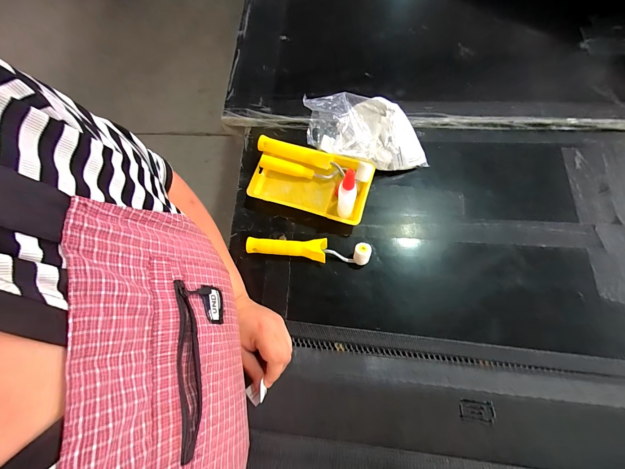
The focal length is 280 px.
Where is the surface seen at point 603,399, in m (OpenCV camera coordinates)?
(0.386, 0.219, 0.372)

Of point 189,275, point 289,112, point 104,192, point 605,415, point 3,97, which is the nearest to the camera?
point 3,97

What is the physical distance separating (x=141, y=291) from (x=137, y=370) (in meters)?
0.056

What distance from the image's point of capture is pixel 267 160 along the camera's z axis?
1.604ft

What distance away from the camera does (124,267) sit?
0.700 feet

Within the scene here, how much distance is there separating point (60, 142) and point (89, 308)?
0.396 feet

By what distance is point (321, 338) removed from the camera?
426 mm

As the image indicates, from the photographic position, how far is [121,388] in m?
0.186

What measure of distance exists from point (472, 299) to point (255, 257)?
0.360m

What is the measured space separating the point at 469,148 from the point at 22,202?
602mm

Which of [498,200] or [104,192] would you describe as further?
[498,200]

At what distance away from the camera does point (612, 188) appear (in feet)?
1.601

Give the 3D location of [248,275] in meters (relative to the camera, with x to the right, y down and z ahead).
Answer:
(-0.108, 0.069, 0.473)

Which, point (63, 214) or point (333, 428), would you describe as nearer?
point (63, 214)

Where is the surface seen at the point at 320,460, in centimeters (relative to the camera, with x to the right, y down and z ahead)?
(1.0, 28.9, 35.9)

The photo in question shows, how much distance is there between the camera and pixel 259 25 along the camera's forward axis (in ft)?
2.568

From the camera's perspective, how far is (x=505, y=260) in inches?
18.20

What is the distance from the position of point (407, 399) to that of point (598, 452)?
0.241 m

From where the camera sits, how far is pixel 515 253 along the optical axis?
1.521 feet

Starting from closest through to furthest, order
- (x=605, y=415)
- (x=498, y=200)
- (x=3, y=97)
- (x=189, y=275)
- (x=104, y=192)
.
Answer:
(x=3, y=97), (x=104, y=192), (x=189, y=275), (x=605, y=415), (x=498, y=200)

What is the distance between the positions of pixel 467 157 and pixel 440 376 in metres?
0.375

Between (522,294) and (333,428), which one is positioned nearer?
(333,428)

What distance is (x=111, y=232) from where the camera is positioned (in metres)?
0.209
